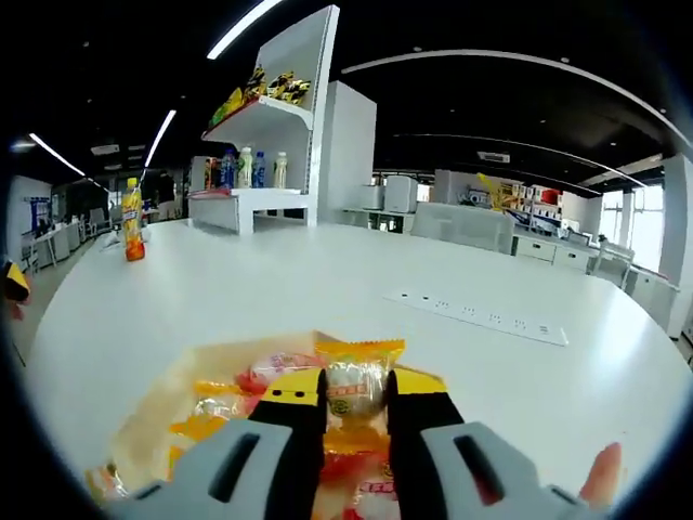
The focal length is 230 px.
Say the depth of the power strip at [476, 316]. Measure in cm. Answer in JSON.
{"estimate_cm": 29.0}
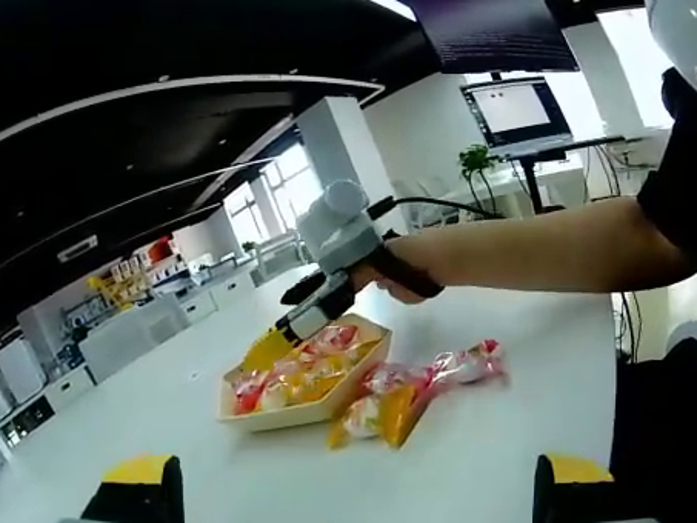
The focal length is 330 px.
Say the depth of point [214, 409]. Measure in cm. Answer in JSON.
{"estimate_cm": 36.5}
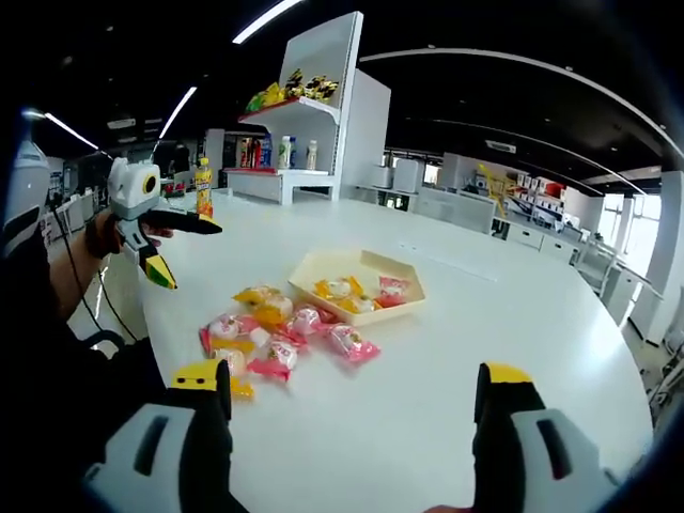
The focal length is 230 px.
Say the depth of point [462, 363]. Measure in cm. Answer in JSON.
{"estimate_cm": 22.7}
